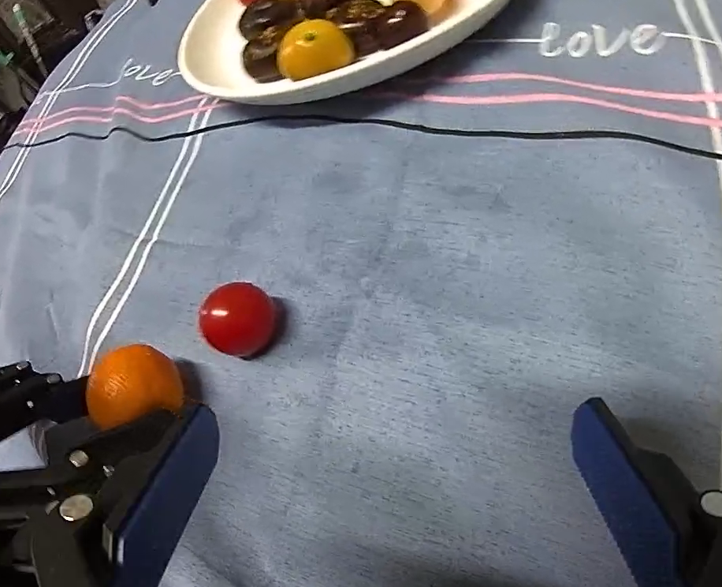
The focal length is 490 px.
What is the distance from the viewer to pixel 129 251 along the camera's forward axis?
0.277 metres

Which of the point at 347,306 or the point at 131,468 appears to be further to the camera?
the point at 347,306

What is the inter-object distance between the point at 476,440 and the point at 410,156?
0.132 metres

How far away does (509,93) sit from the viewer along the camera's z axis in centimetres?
21.1

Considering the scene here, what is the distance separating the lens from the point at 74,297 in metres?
0.280

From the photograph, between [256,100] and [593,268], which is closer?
[593,268]

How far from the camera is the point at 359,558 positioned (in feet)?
0.502

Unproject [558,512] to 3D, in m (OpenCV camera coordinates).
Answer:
(0.061, 0.070, 0.134)

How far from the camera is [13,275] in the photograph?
1.090 ft

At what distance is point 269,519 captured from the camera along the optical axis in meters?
0.171

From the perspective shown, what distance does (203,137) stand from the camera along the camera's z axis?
29.5 centimetres

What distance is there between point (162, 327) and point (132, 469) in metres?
0.163

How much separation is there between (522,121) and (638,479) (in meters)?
0.170

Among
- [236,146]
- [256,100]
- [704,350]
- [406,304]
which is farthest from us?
[236,146]

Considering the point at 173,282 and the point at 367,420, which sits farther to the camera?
the point at 173,282

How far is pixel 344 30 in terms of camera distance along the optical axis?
24.1cm

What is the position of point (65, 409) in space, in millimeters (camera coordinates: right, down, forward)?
(-140, 56, 194)

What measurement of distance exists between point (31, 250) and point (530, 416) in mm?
385

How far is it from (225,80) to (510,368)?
0.252 metres

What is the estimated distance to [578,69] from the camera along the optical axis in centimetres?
20.0

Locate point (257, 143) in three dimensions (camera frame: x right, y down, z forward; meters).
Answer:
(-0.061, -0.086, 0.269)

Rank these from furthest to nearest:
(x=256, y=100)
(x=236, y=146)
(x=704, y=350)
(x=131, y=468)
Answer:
1. (x=236, y=146)
2. (x=256, y=100)
3. (x=704, y=350)
4. (x=131, y=468)

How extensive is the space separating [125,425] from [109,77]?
394 mm
